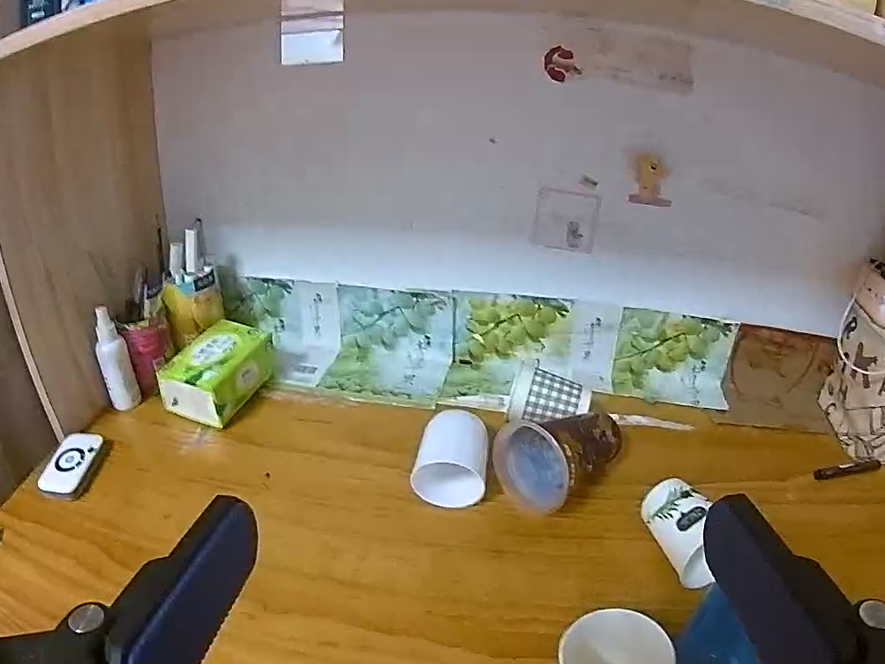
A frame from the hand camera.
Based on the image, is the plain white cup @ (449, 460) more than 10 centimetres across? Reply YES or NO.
NO

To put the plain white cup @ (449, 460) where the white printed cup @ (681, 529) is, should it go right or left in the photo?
Right

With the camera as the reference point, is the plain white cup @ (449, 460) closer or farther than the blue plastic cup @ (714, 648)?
Farther

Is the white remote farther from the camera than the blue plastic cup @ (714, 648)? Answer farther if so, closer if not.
Farther

